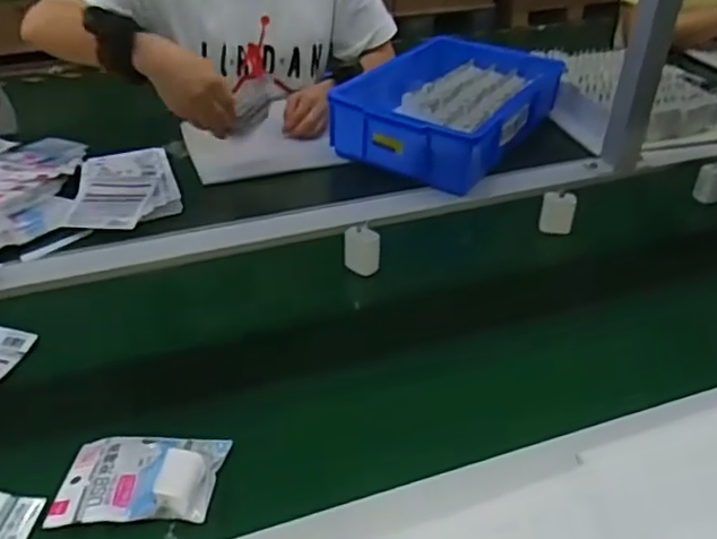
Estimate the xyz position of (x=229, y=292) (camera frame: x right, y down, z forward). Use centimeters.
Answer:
(-16.8, 3.0, 89.3)

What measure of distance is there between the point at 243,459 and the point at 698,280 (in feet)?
2.398

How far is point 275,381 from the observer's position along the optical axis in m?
0.868

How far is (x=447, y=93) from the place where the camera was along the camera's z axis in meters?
1.093

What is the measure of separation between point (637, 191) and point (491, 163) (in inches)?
8.81

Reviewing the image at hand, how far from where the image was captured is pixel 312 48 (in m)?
1.211

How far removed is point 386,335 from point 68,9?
60.7 centimetres

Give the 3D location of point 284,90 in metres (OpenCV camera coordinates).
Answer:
(-0.132, -0.318, 1.224)

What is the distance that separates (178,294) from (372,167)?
1.198 feet

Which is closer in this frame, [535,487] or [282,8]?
[535,487]

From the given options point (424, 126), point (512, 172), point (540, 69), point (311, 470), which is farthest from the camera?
point (540, 69)

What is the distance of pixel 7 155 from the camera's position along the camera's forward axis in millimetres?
1028

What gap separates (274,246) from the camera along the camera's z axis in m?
0.887

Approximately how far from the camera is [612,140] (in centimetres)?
101.6

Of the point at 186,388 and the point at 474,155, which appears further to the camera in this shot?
the point at 474,155

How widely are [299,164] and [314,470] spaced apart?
45.8 centimetres

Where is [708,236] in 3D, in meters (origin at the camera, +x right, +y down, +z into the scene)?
(0.526, -0.050, 1.036)

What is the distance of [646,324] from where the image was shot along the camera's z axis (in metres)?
1.069

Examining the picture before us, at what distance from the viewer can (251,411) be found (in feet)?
2.798

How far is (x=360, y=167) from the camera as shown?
1.063 meters

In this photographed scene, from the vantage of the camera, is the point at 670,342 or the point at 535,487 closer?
the point at 535,487

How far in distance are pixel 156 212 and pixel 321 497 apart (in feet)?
1.372

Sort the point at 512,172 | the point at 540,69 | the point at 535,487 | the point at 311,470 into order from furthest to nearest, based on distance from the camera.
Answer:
the point at 540,69 > the point at 512,172 > the point at 311,470 > the point at 535,487
